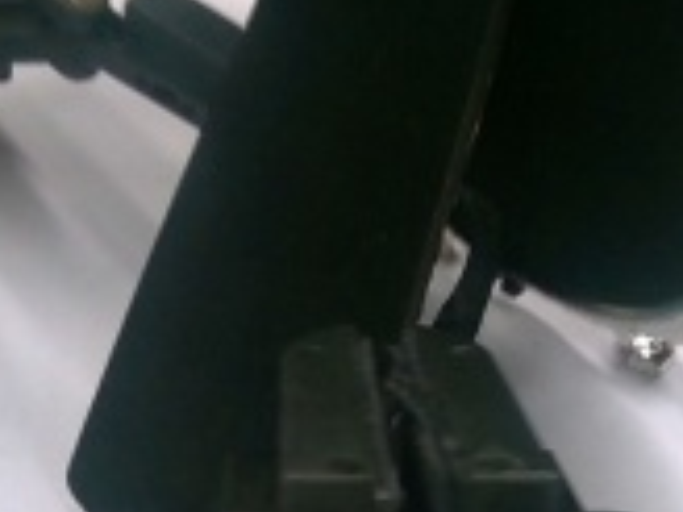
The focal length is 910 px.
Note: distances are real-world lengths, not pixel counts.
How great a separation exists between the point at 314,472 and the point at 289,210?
0.228ft

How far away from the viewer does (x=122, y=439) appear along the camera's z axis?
0.162 m

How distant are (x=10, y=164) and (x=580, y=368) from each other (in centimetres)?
17.2

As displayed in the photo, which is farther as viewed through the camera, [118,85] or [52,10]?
[118,85]

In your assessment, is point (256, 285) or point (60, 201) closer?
point (256, 285)

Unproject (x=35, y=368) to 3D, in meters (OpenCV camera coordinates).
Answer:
(-0.072, 0.027, 0.209)

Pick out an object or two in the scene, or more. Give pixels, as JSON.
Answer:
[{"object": "black stand", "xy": [318, 160]}]

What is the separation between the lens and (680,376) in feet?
0.654

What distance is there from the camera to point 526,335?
0.688ft

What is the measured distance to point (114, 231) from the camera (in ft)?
0.796

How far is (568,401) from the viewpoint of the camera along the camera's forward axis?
0.195 metres

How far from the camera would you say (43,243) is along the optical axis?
24.0cm

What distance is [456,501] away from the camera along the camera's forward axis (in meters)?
0.074

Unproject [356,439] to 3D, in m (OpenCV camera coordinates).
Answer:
(0.001, 0.017, 0.081)

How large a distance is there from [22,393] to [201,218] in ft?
0.272

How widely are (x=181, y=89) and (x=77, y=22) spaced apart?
0.022m

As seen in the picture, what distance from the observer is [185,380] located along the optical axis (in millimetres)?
152

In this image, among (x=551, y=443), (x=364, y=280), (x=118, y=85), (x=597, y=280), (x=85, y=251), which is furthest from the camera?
(x=118, y=85)
